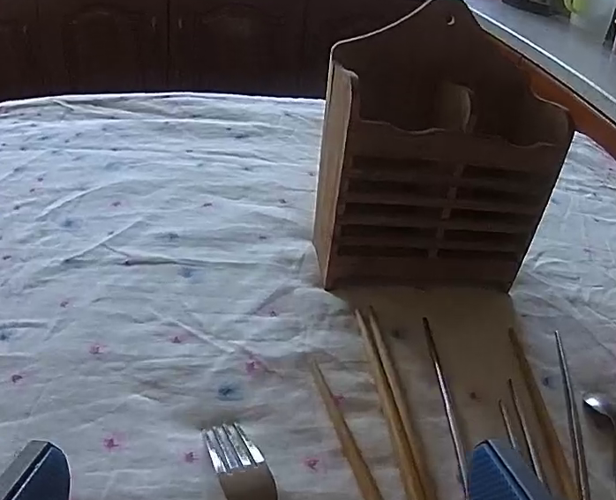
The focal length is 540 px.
<question>What depth does the camera see the surface at (313, 71) at, in centimetres? Reply in plain English.</question>
<answer>The surface at (313, 71) sits 143.5 cm from the camera.</answer>
<question>The surface at (524, 339) — depth, in centimetres? Reply in plain English.</question>
<answer>The surface at (524, 339) sits 33.7 cm from the camera.</answer>
<question>Depth estimate for the surface at (67, 400), please. I need it in centimetres. Reply in plain English.</question>
<answer>In camera coordinates, the surface at (67, 400) has a depth of 25.1 cm.</answer>
<question>What depth would a depth sensor at the camera report for the surface at (113, 423), in centimetres? Reply in plain English.</question>
<answer>The camera is separated from the surface at (113, 423) by 24.5 cm.</answer>
<question>how far away is the surface at (584, 197) from the camera in this shot
I need it in centimetres. Reply in plain English.</question>
<answer>The picture puts the surface at (584, 197) at a depth of 52.7 cm.</answer>
<question>The surface at (61, 297) — depth, in centimetres? Reply in plain English.</question>
<answer>In this image, the depth of the surface at (61, 297) is roughly 31.1 cm.</answer>
<question>What's the depth of the surface at (522, 211) in this frame, in centimetres? Reply in plain English.</question>
<answer>Along the camera's viewing axis, the surface at (522, 211) is 33.6 cm out.</answer>
<question>What's the distance between the surface at (67, 400) and the surface at (113, 423), in centimetres? Reply in plain English.</question>
<answer>The vector from the surface at (67, 400) to the surface at (113, 423) has a length of 2.9 cm.</answer>
